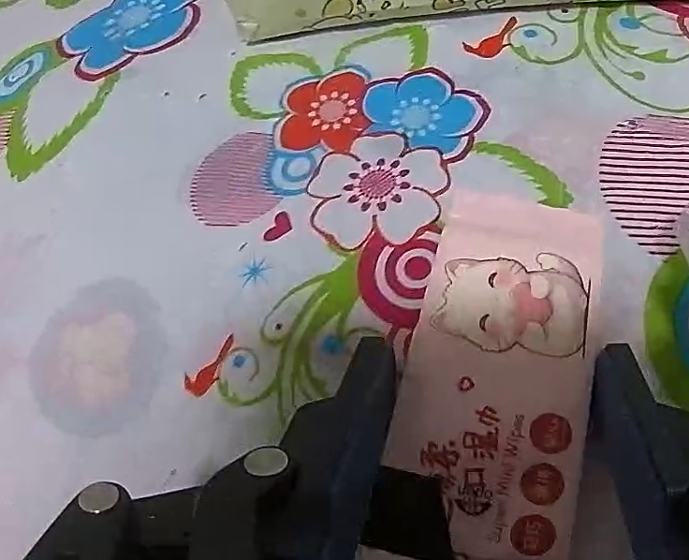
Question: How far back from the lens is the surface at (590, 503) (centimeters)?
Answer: 10.6

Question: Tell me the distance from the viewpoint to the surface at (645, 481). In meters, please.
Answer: 0.071

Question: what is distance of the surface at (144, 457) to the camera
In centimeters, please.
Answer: 13.2

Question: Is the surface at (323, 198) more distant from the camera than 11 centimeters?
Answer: yes

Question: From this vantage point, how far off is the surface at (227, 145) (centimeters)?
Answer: 18.4

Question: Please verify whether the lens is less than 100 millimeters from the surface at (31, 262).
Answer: no

